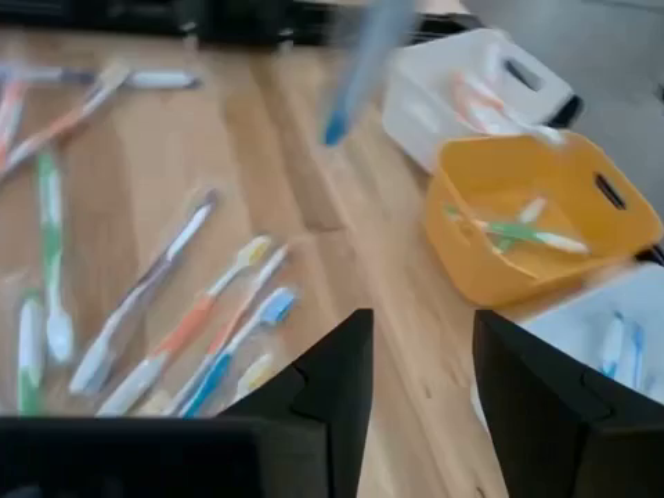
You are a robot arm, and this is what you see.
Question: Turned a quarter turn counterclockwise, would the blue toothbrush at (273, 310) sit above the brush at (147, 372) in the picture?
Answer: yes

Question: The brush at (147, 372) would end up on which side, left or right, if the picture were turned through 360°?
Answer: left

